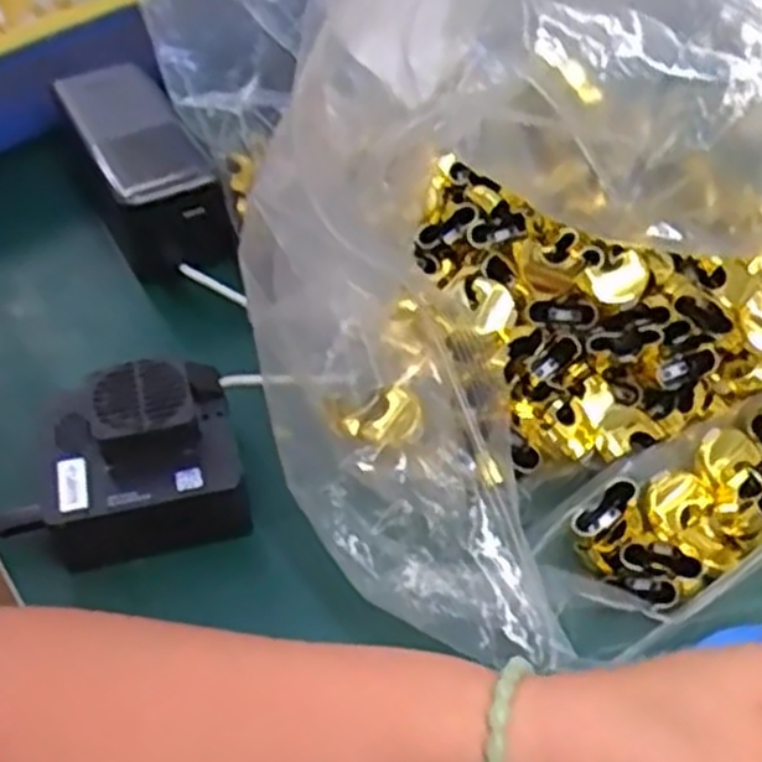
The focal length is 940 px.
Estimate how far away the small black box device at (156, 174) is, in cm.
49.8
